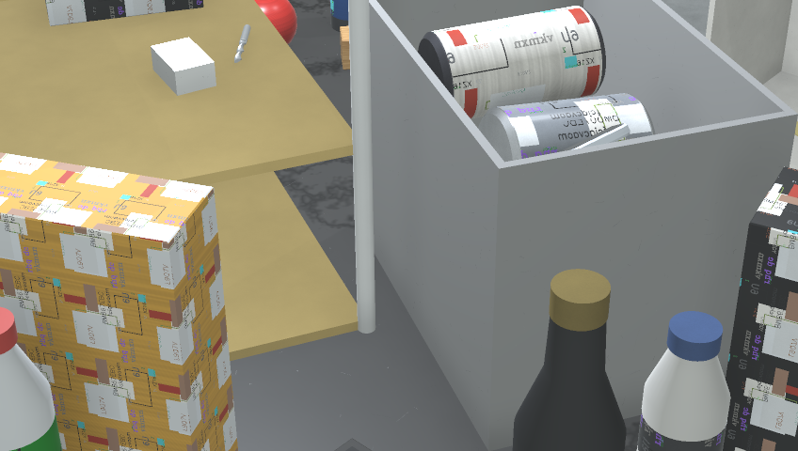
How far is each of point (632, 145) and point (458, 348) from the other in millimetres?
204

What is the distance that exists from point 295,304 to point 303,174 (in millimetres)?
206

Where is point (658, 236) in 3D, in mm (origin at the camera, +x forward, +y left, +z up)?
(894, -164, -7)

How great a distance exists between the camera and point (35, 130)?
3.258 feet

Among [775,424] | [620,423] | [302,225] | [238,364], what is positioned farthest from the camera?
[302,225]

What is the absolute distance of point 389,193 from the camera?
106.7 centimetres

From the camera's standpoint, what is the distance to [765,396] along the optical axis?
86.4cm

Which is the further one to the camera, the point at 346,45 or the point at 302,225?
the point at 346,45

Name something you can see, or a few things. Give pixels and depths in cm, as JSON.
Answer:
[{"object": "block", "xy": [183, 66], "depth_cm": 103.1}, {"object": "can", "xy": [518, 59], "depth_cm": 98.3}]

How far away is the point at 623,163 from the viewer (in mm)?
854

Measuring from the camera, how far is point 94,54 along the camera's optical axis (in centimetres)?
109.2

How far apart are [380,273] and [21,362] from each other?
38.5 centimetres

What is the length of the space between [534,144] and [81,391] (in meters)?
0.340

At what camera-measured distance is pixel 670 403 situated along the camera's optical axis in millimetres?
807

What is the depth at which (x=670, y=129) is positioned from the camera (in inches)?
40.67

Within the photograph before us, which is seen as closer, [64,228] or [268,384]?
[64,228]

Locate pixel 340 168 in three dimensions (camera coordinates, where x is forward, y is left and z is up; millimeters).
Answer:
(1257, 52, 51)

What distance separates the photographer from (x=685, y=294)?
0.929 m
